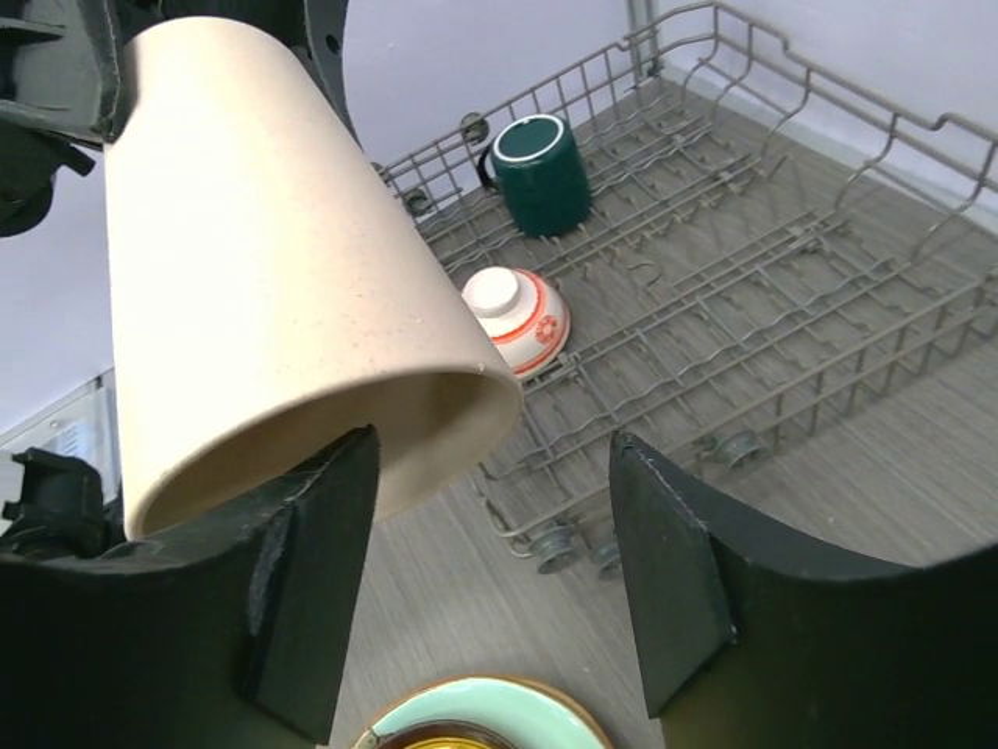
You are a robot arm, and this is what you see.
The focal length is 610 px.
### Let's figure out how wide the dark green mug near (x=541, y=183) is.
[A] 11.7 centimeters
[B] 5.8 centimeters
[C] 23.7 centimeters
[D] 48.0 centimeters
[A] 11.7 centimeters

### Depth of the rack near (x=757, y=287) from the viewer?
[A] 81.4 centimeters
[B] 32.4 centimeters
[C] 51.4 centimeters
[C] 51.4 centimeters

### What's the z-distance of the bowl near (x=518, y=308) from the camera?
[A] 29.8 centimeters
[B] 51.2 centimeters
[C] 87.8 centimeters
[B] 51.2 centimeters

